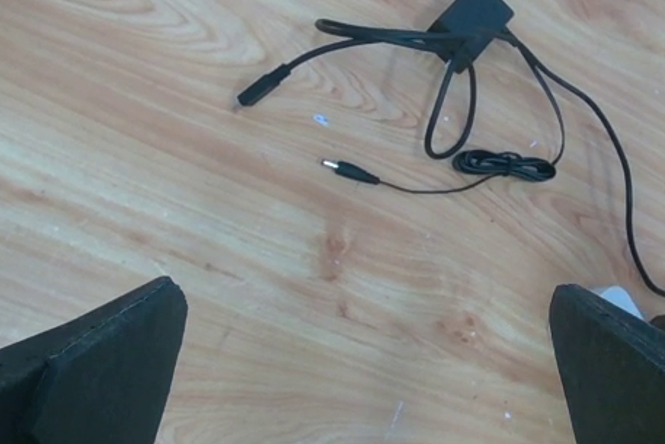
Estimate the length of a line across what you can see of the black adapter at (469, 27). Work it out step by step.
Physical span ≈ 3.4 cm
Edge pixels: (448, 6), (486, 44)
Apparent span = √((486 − 448)² + (44 − 6)²) = 54 px
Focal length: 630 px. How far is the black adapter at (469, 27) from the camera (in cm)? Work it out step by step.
Distance from the camera = focal length × physical span ÷ apparent span = 630 × 3.4 ÷ 54 = 39.7 cm
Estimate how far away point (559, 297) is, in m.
0.146
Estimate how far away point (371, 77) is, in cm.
38.8
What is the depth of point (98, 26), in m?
0.338
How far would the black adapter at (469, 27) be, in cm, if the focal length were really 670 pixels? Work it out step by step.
Distance from the camera = focal length × physical span ÷ apparent span = 670 × 3.4 ÷ 54 = 42.2 cm
